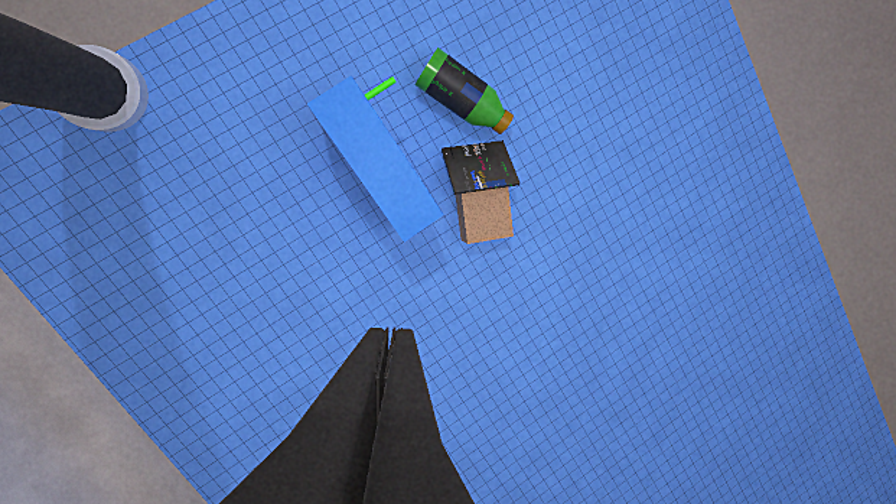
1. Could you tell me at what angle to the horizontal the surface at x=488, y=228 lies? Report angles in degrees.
0°
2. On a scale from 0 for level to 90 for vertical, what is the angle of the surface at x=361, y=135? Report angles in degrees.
0°
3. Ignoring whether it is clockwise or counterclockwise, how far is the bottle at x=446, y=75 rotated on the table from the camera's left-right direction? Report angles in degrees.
33°
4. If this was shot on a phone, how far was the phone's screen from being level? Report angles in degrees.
16°
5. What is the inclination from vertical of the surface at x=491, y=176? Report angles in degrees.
53°
